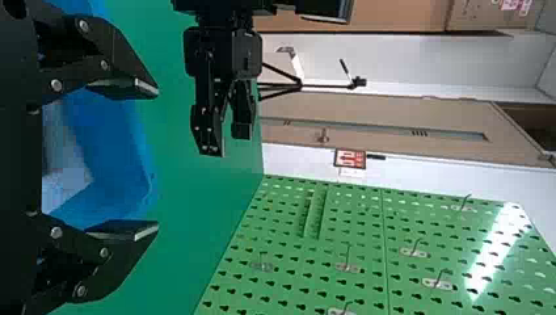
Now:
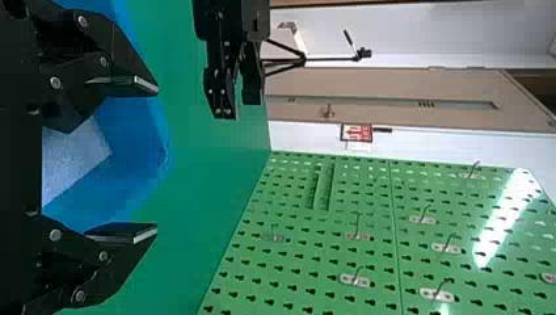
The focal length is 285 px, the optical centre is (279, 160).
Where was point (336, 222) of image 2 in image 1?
[326, 251]
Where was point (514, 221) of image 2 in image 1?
[505, 257]
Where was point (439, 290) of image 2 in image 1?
out of view
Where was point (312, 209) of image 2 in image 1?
[302, 237]
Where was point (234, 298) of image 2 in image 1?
out of view
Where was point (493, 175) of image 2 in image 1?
[484, 208]
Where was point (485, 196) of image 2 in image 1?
[477, 229]
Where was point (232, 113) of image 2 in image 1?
[219, 150]
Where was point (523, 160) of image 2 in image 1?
[513, 194]
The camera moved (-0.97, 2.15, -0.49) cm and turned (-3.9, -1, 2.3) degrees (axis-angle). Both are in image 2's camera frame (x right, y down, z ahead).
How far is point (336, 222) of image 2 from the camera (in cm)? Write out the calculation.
Same point in image 1: (326, 251)
Lens distortion: small
Without the rotation = (326, 251) rotated by (3.9, 1, -2.3) degrees = (333, 228)
Disparity in y = 228 - 222 = 6 px, too small to triangulate
Depth ~ 91.9 cm
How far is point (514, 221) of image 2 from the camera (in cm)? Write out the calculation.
Same point in image 1: (505, 257)
Lens distortion: small
Without the rotation = (505, 257) rotated by (3.9, 1, -2.3) degrees = (512, 228)
Disparity in y = 228 - 221 = 7 px, too small to triangulate
Depth ~ 86.3 cm
